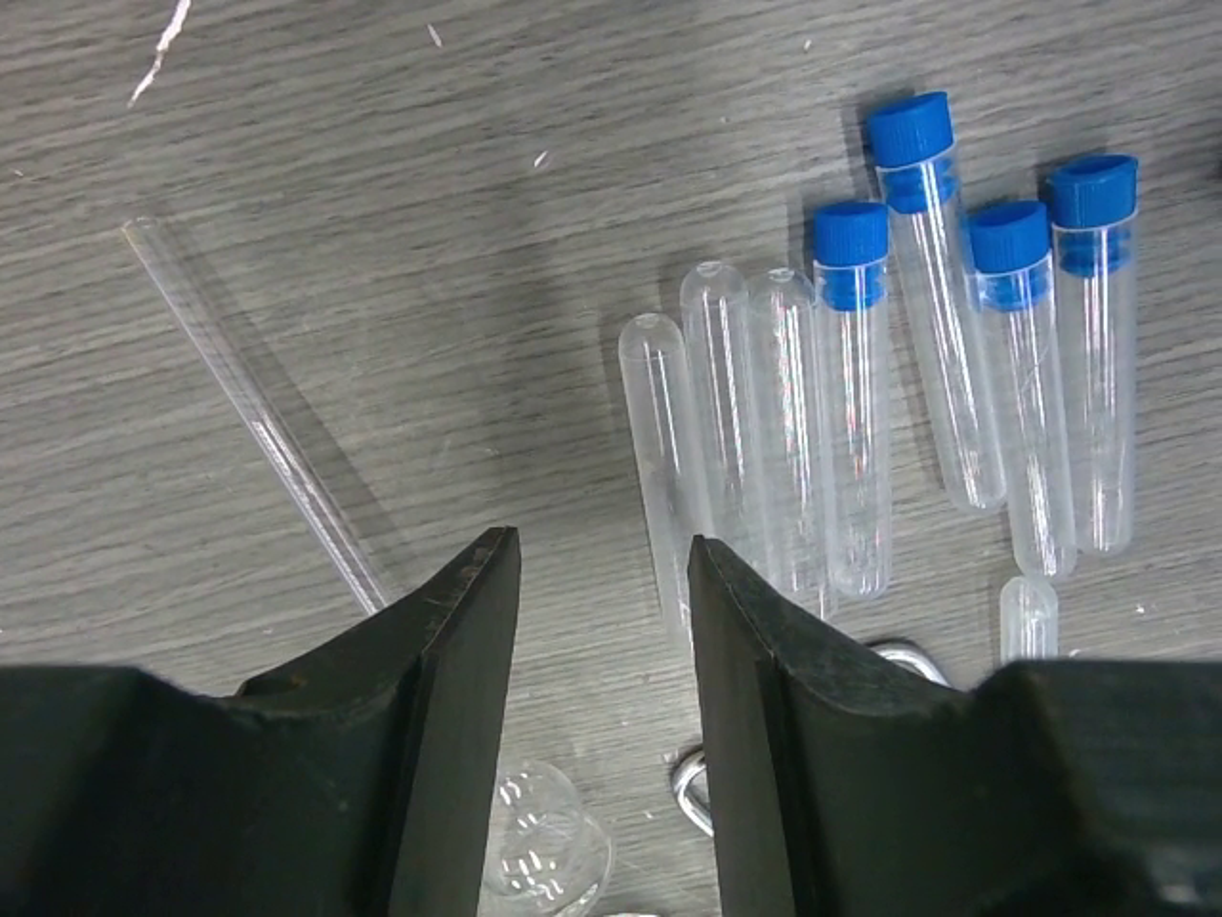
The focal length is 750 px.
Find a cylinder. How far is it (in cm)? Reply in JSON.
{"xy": [909, 132], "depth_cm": 12.1}
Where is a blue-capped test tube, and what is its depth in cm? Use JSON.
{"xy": [1096, 186], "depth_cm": 12.6}
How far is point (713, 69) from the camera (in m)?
0.124
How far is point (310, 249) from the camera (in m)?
0.133
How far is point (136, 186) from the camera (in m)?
0.127
